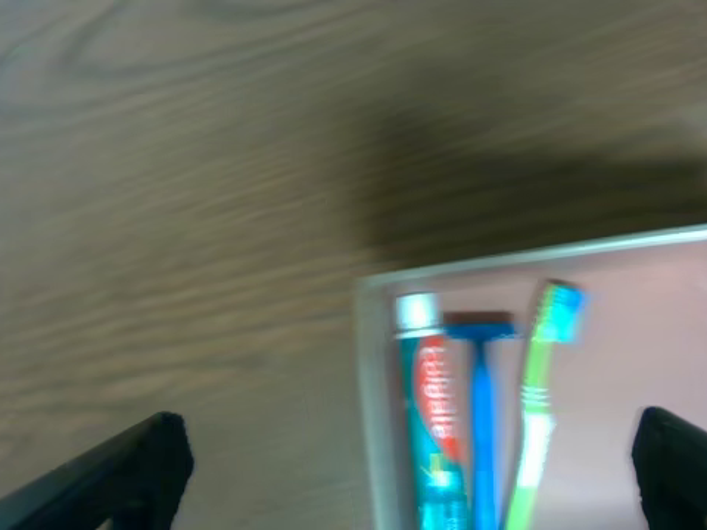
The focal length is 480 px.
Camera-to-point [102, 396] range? about 31.5 centimeters
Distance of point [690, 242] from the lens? about 17.2 centimeters
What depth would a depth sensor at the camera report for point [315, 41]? about 31.4 centimeters
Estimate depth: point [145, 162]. about 33.2 centimeters
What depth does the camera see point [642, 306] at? about 24.4 centimeters
